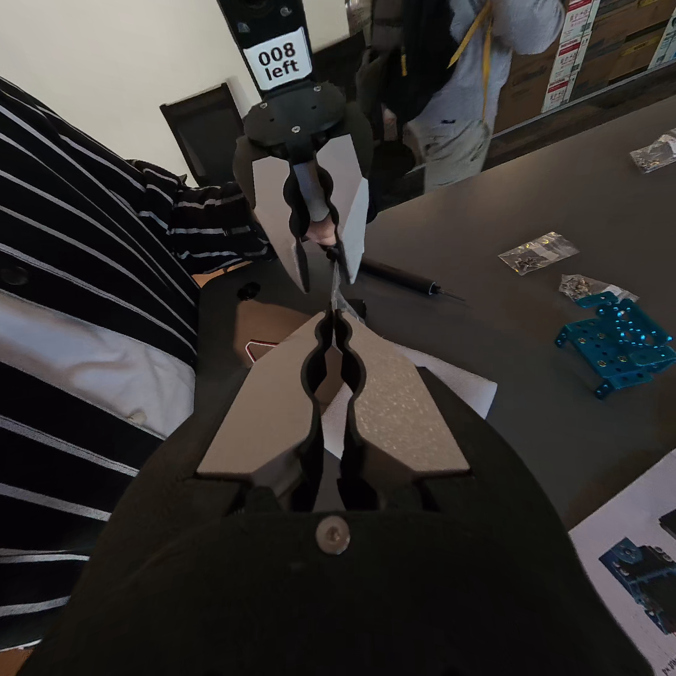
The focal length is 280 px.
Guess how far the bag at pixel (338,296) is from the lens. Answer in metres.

0.162

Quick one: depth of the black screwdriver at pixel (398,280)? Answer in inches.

12.9

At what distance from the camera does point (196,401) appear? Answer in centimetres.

31.3

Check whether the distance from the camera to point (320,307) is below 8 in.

no

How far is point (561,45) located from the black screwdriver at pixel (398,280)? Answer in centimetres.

321.0

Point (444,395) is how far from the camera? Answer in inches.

3.3

